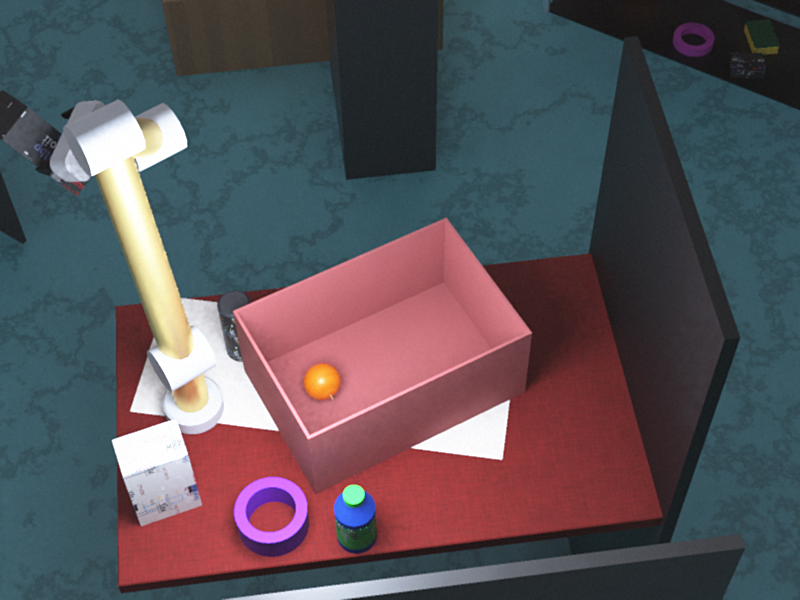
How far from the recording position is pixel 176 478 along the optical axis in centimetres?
197.6

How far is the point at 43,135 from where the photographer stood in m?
2.022

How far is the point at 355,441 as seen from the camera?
2.013 m

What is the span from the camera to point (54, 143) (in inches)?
80.27

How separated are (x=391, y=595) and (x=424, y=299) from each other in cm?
70.5

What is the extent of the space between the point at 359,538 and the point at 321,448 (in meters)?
0.143

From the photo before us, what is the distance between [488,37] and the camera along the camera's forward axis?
381.5cm

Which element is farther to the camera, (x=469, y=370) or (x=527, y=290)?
(x=527, y=290)

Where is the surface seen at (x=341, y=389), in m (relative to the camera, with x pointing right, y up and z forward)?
(-0.095, -0.145, 2.183)

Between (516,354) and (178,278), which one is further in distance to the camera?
(178,278)

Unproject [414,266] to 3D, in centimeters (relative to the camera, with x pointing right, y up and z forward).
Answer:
(2.4, 5.6, 222.6)

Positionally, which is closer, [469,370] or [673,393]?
[673,393]

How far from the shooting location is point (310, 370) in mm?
2141

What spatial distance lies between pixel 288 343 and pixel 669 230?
68.7cm

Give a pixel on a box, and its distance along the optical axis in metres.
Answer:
(157, 472), 1.944 metres

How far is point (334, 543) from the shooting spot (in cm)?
202.6

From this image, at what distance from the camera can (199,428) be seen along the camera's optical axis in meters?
2.125

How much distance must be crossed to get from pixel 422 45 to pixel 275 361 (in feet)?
3.930
